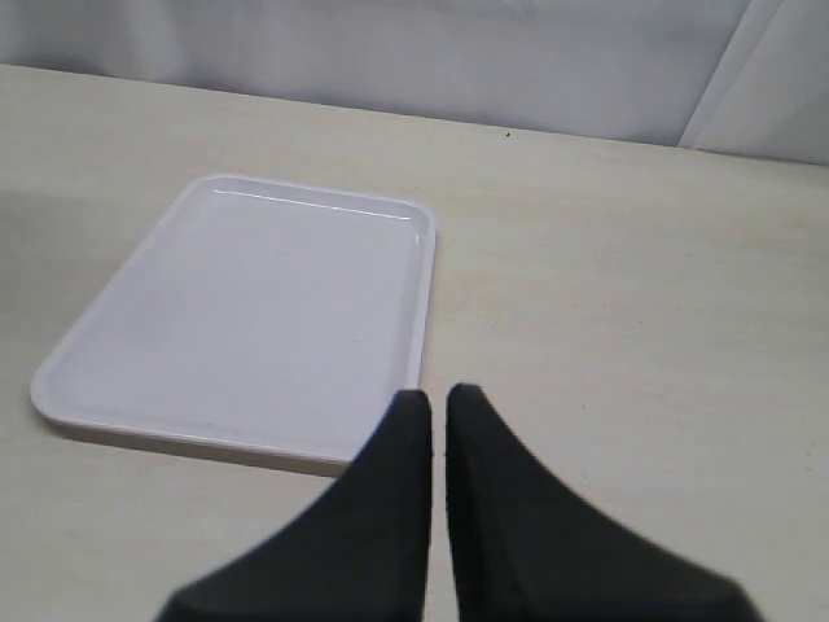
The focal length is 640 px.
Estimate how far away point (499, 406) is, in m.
0.37
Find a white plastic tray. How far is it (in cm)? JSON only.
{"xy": [261, 327], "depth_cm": 39.7}
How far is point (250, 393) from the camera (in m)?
0.35
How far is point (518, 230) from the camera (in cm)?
52.8
